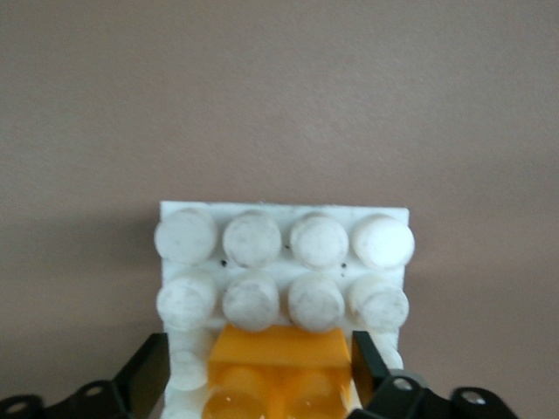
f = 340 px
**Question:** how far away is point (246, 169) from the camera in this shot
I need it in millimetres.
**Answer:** Approximately 174 mm.

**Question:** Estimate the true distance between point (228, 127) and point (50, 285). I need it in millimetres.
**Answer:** Approximately 129 mm.

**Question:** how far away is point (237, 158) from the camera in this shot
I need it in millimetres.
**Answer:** Approximately 173 mm.

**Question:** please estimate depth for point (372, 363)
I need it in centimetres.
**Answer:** Approximately 12.1 cm.

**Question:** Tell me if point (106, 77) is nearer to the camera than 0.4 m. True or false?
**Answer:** True.

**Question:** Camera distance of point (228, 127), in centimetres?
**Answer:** Approximately 17.1 cm.

